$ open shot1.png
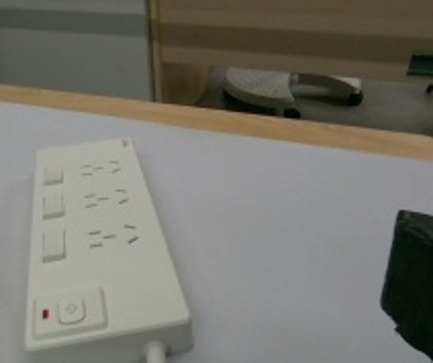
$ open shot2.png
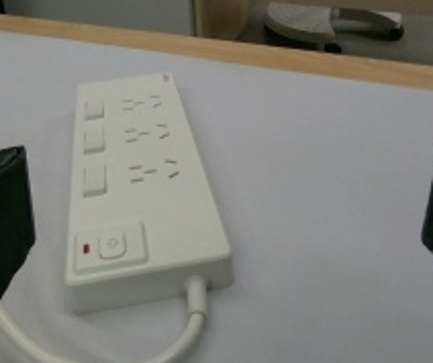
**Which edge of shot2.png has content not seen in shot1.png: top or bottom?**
bottom

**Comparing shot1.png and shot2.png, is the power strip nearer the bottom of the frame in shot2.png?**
no

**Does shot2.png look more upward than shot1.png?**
no

